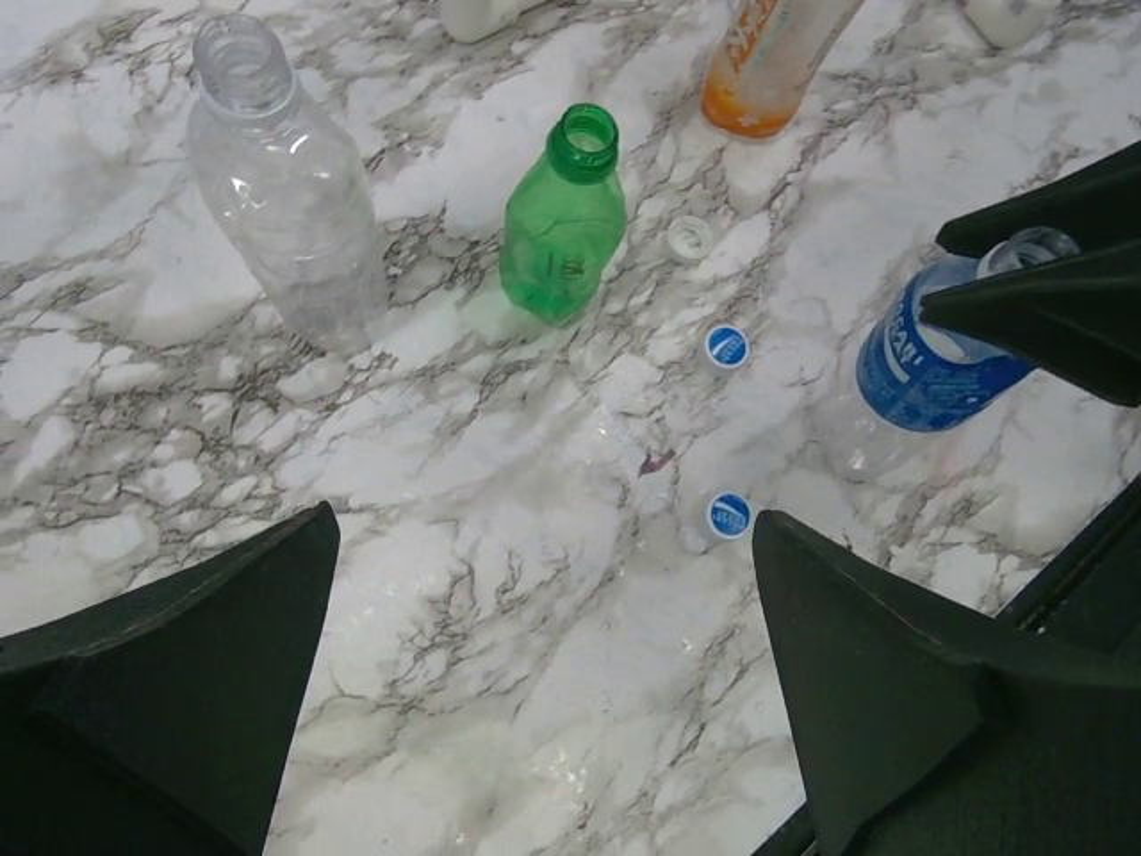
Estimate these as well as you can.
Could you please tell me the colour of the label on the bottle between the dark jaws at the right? The label on that bottle is blue with white lettering.
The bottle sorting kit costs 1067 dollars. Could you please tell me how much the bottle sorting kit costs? The bottle sorting kit costs 1067 dollars.
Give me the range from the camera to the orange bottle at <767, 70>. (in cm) That's 42.1 centimetres.
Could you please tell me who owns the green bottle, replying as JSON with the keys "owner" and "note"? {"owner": null, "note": "Sorry, the photo does not show who owns the green bottle."}
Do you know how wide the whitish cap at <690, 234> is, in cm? I'd estimate 3.2 centimetres.
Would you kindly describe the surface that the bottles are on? The bottles are on a white surface with a grey-brown, marble-like veined pattern.
